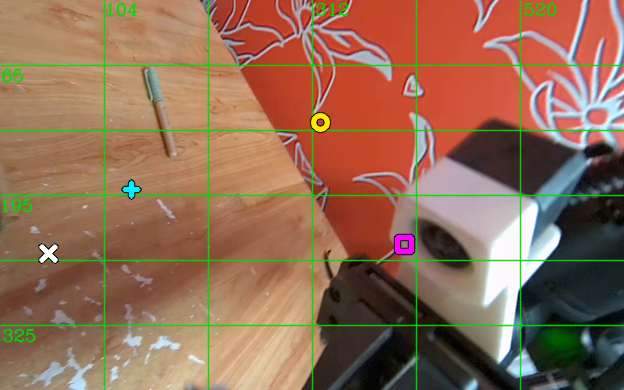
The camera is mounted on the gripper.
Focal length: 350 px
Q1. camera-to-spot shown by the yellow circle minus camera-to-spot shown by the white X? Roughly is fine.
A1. 21 inches

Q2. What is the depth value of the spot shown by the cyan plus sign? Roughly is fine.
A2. 14 inches

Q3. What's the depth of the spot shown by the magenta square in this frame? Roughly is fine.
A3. 6 inches

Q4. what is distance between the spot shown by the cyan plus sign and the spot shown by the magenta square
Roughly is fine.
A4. 12 inches

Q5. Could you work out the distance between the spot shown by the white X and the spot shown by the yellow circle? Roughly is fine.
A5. 24 inches

